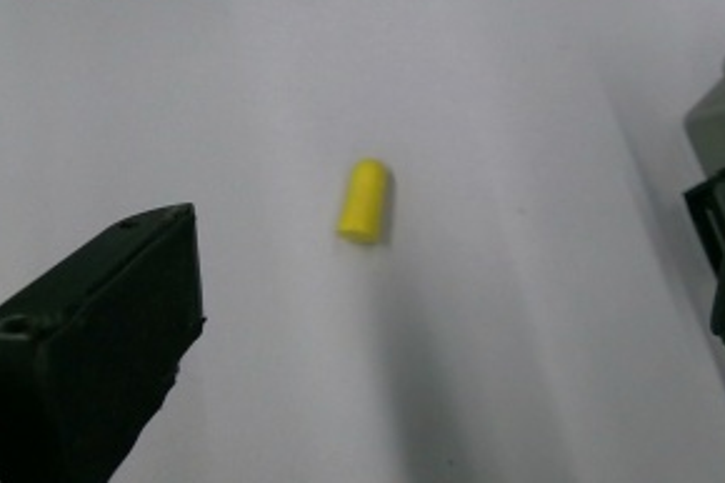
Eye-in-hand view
- Before I go further, how long is the yellow cylinder? I need it in centimeters.
- approximately 2.4 cm
- How wide is the yellow cylinder, so I know how far to open the claw? I need it in centimeters.
- approximately 1.3 cm
- What's the distance from my viewpoint to the yellow cylinder? I need it in centimeters.
- approximately 15.7 cm
